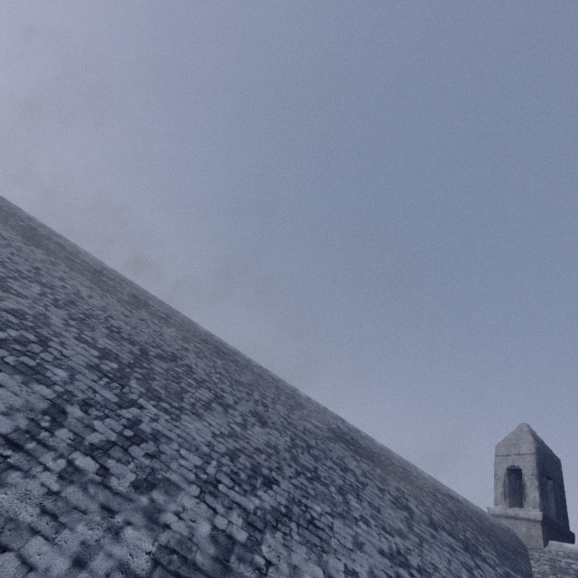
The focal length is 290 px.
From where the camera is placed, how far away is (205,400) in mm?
6281

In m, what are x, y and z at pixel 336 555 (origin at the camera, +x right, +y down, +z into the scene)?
(0.75, 4.22, 4.57)

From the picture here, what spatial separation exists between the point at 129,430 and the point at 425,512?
7481 millimetres

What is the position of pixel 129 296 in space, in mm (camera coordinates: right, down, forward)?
(-4947, 238, 8969)

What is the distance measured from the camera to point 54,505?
3.07 meters

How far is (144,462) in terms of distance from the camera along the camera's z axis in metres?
4.08

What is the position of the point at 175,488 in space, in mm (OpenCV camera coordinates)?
(-1578, 2772, 4023)

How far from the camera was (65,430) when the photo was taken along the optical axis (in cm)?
385

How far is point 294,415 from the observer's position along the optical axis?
807cm

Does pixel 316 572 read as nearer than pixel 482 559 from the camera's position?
Yes

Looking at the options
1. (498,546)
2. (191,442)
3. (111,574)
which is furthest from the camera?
(498,546)

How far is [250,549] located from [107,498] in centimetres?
198

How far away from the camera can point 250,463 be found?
17.3 ft

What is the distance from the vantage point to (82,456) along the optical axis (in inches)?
145

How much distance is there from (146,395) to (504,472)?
1321 cm

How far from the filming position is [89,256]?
373 inches

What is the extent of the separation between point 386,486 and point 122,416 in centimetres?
664

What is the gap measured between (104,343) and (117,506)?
353 cm

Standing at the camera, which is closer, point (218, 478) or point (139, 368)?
point (218, 478)

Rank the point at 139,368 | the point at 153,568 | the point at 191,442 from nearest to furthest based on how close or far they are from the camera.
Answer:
1. the point at 153,568
2. the point at 191,442
3. the point at 139,368

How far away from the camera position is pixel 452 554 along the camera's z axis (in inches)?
251

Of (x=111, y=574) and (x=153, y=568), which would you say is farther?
(x=153, y=568)

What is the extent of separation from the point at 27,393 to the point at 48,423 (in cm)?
59
